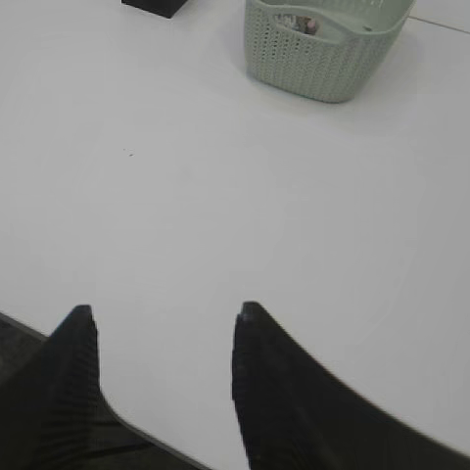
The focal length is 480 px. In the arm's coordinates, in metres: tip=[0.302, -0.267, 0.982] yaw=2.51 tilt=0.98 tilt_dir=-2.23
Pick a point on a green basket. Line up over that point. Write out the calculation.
Green basket: at (326, 66)
Going straight down, the gripper lands at: (144, 437)
Error right in the image ≈ 0.174 m
Error up in the image ≈ 0.323 m
Image right, in the arm's axes = (cos(yaw), sin(yaw)) = (cos(2.51), sin(2.51)) = (-0.807, 0.590)
Image up, in the arm's axes = (-sin(yaw), cos(yaw)) = (-0.590, -0.807)
Move = error right × image right + error up × image up = 0.174 × (-0.807, 0.590) + 0.323 × (-0.590, -0.807) = (-0.331, -0.158) m
New position = tip + move = (0.302, -0.267) + (-0.331, -0.158) = (-0.029, -0.425) m
Distance to move = √((-0.331)² + (-0.158)²) = 0.367 m
Lined up already (within 0.02 m)? 0.367 ≥ 0.02, so no
